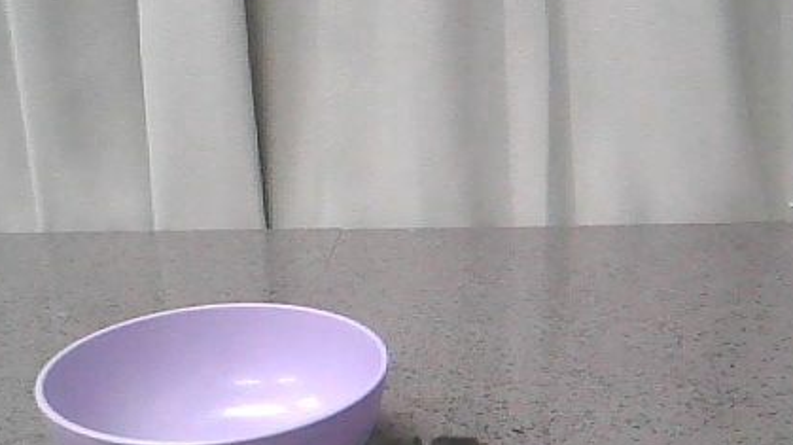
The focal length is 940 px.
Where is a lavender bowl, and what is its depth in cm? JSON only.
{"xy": [203, 417], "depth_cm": 41.2}
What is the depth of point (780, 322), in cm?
55.8
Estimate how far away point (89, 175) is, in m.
0.782
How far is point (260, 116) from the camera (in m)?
0.770
